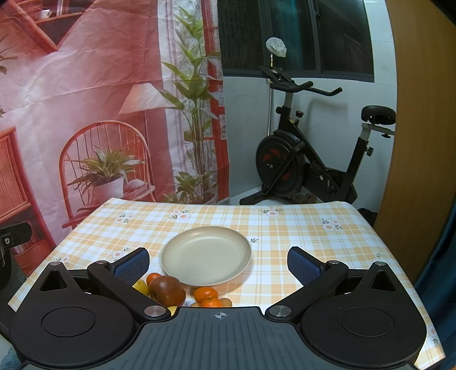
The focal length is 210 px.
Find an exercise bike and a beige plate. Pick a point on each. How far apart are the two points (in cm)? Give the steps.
Exercise bike: pixel (288, 165), depth ≈ 143.2 cm
Beige plate: pixel (203, 256), depth ≈ 47.2 cm
Difference in the image plane ≈ 64.6 cm
Depth difference = 143.2 − 47.2 = 96.0 cm
Total distance = √(difference in the image plane² + depth difference²) = √(64.6² + 96.0²) = 115.7 cm
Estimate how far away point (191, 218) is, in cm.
63.1
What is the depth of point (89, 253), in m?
0.490
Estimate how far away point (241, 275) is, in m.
0.415
